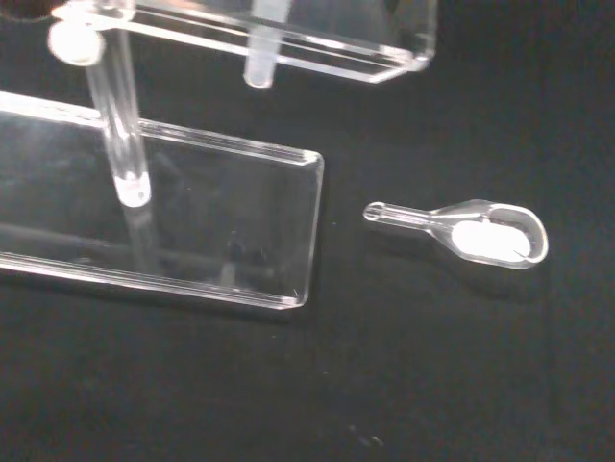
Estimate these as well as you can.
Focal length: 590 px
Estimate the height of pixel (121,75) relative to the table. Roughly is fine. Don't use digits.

four inches

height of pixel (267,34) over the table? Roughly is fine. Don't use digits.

seven inches

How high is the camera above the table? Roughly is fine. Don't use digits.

twelve inches

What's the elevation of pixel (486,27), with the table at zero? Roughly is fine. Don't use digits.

zero inches

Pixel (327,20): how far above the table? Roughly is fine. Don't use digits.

seven inches

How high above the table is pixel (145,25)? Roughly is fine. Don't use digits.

seven inches

